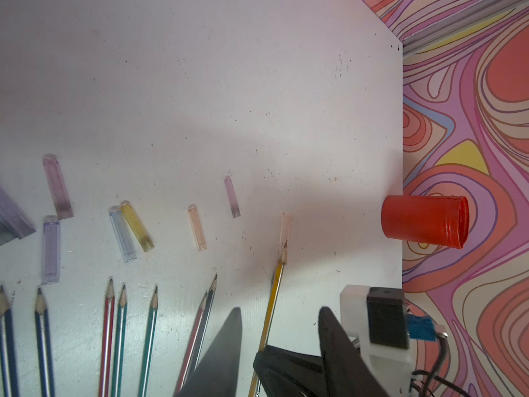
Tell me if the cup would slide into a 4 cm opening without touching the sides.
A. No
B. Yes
A

